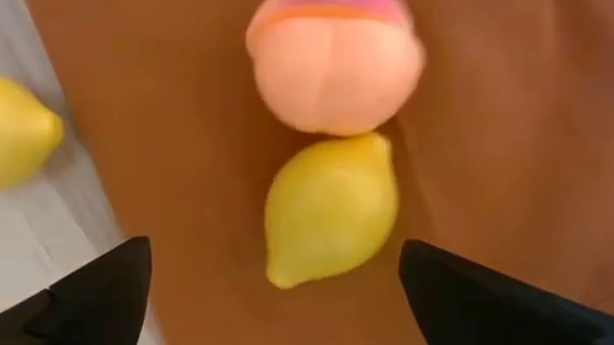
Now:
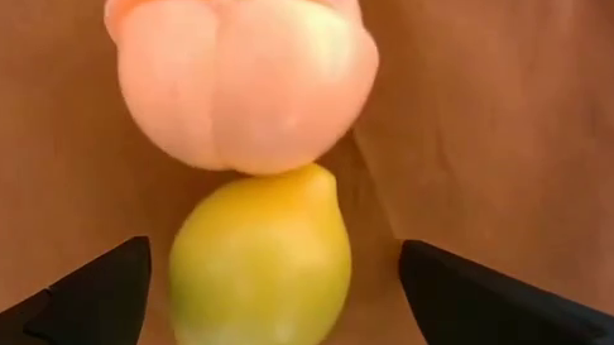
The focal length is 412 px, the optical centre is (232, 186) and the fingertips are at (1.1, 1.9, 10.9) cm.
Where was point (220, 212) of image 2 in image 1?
[312, 161]
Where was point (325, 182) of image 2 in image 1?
[382, 144]
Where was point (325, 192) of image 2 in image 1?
[382, 151]
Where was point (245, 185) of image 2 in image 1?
[327, 146]
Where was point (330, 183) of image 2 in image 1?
[386, 145]
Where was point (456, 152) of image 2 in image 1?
[469, 136]
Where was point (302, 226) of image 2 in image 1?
[365, 171]
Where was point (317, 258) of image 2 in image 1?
[373, 197]
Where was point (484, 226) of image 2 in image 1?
[489, 193]
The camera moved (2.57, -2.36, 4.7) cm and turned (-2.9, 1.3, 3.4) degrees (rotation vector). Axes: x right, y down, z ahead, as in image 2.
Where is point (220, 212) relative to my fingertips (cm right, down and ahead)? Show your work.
Same point in image 1: (312, 161)
Lens distortion: small
With the camera's turn undone = (312, 161) rotated by (2.9, -1.3, -3.4) degrees = (300, 136)
Disparity in x = 300 − 220 = 80 px
Pixels from centre = 300 − 232 = 68 px
Depth = (focal length × move right − pixels from centre × move ahead) ÷ disparity = (412 × 2.57 − 68 × 4.7) ÷ 80 = (1058.84 − 319.6) ÷ 80 = 739.24 ÷ 80 = 9.2 cm
Right of the camera = (x − centre x) × depth ÷ focal length = (220 − 232) × 9.2 ÷ 412 = -0.3 cm
Down from the camera = (y − centre y) × depth ÷ focal length = (212 − 186) × 9.2 ÷ 412 = 0.6 cm
Offset = (right, down, depth) − fingertips = (-0.3, 0.6, 9.2) − (1.1, 1.9, 10.9) = (-1.4, -1.3, -1.7) cm
Is that point where the fingertips would close? maybe
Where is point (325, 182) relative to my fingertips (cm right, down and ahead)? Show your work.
Same point in image 1: (382, 144)
Lens distortion: small
With the camera's turn undone = (382, 144) rotated by (2.9, -1.3, -3.4) degrees = (369, 115)
Disparity in y = 115 − 182 = -67 px
Pixels from centre = 115 − 186 = -71 px
Depth = (focal length × move down − pixels from centre × move ahead) ÷ disparity = (412 × (-2.36) − (-71) × 4.7) ÷ (-67) = (-972.32 − (-333.7)) ÷ (-67) = -638.62 ÷ (-67) = 9.5 cm
Right of the camera = (x − centre x) × depth ÷ focal length = (325 − 232) × 9.5 ÷ 412 = 2.1 cm
Down from the camera = (y − centre y) × depth ÷ focal length = (182 − 186) × 9.5 ÷ 412 = -0.1 cm
Offset = (right, down, depth) − fingertips = (2.1, -0.1, 9.5) − (1.1, 1.9, 10.9) = (1.0, -2.0, -1.4) cm
Is that point where the fingertips would close? no
